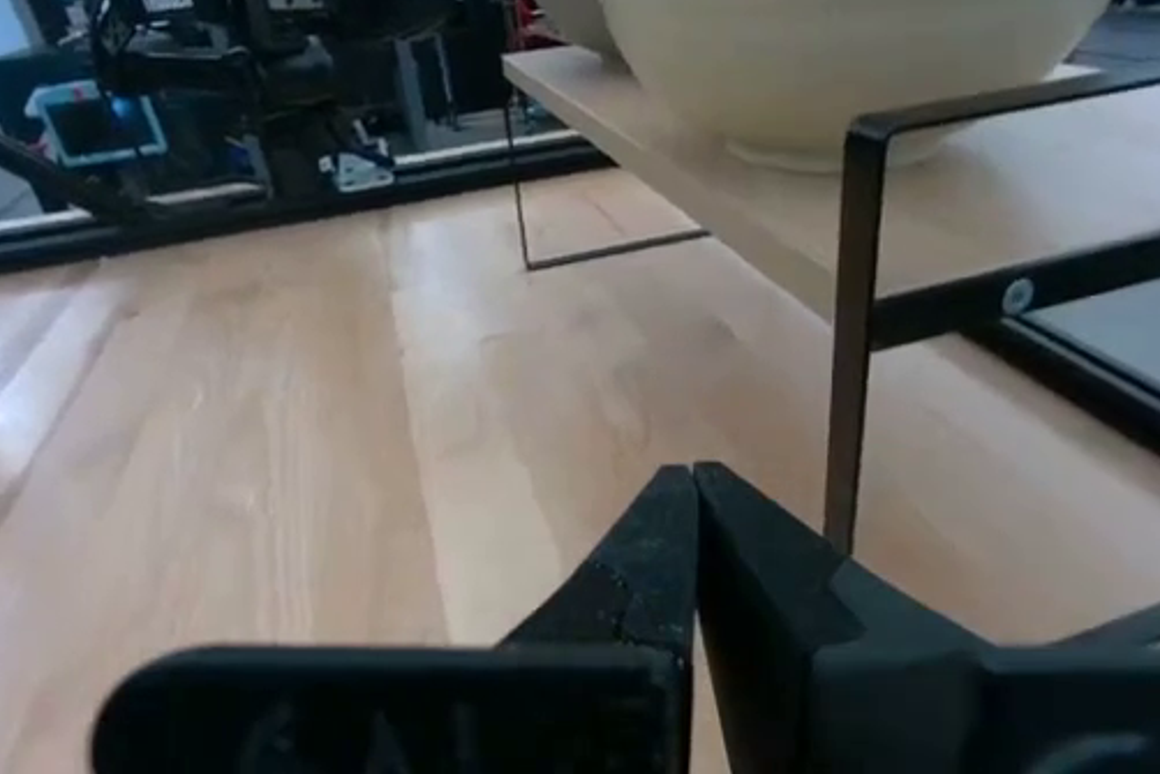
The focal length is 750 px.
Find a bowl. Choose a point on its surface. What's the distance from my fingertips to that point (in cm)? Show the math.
Where the fingertips would meet: pixel (683, 494), depth ~ 10.9 cm
Bowl: pixel (791, 38), depth ~ 16.9 cm
Forward = object depth - fingertip depth = 16.9 - 10.9 = 6.0 cm
Right of the fingertips ~ 3.0 cm
Down from the fingertips ~ -9.3 cm
Distance = sqrt(forward**2 + right**2 + down**2) = sqrt(6.0**2 + 3.0**2 + (-9.3)**2) = 11.5 cm
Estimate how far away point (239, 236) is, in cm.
68.2
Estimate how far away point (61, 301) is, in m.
0.575
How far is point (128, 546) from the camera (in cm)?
32.3
